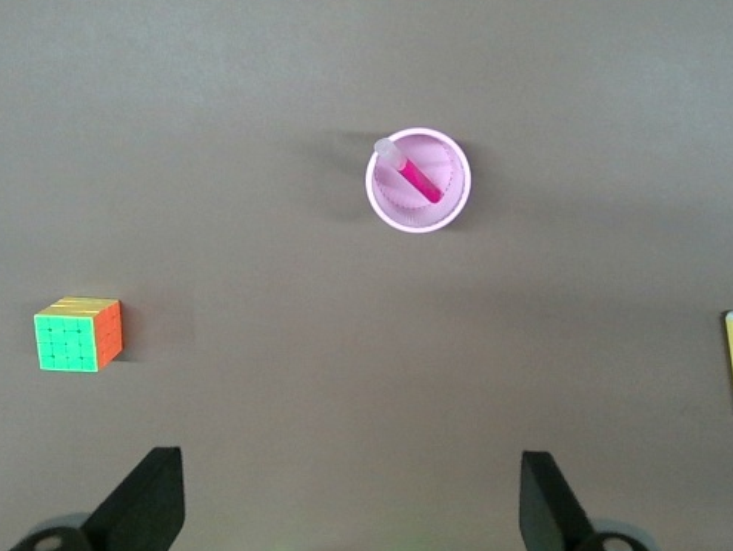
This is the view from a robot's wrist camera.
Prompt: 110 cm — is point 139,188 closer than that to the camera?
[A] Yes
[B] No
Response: A

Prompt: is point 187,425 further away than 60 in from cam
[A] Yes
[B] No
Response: B

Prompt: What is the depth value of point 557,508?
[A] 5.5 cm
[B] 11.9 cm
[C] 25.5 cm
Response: B

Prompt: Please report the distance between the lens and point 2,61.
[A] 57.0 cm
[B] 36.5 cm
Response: A

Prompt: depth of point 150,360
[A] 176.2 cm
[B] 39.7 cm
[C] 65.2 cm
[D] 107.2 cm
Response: C

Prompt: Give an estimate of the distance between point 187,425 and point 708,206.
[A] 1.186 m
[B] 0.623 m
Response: B

